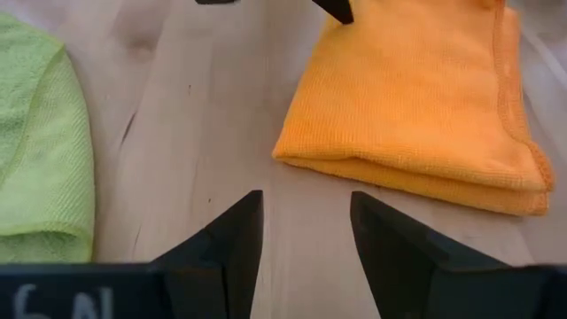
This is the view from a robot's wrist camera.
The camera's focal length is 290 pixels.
**Question:** Please tell me how far I should go up or down in the gripper's own frame to center on the orange microfiber towel at pixel 406,123. Use m. Answer in a sentence.
**Answer:** To bring the jaws onto the orange microfiber towel at pixel 406,123 vertically in the wrist view, the gripper should travel 0.014 metres up.

**Question:** How far off is the lime green towel at pixel 46,147 from the hand's fingertips? Use m. Answer in a sentence.
**Answer:** Measured at the fingertips, my distance to the lime green towel at pixel 46,147 is 0.169 metres.

**Question:** How far to the left or right of where the gripper is pointing is the orange microfiber towel at pixel 406,123? Use m. Answer in a sentence.
**Answer:** The sideways correction needed to align the end effector with the orange microfiber towel at pixel 406,123 is 0.067 metres to the right.

